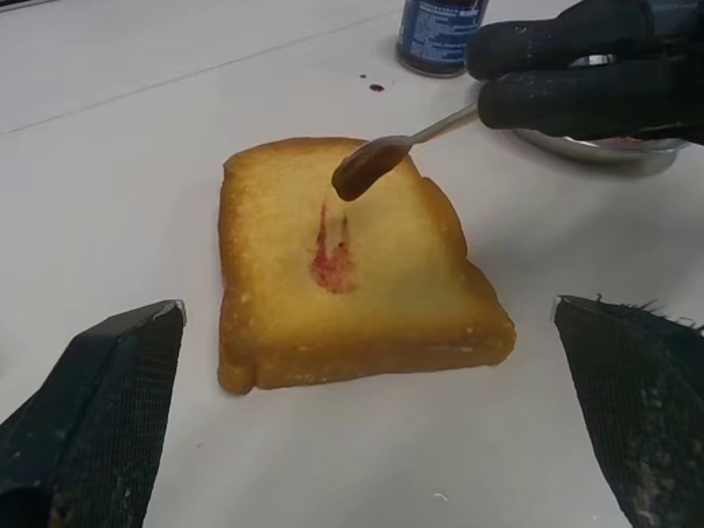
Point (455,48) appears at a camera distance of 15.3 inches.
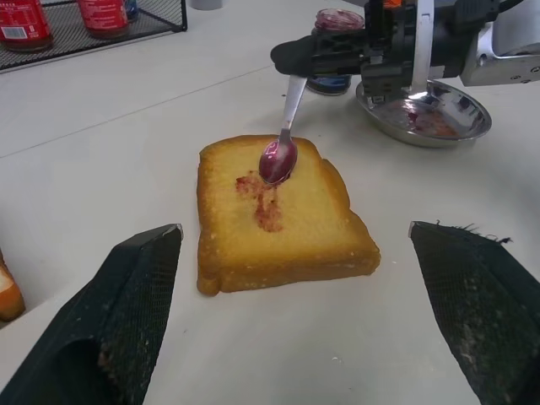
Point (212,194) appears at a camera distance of 9.4 inches.
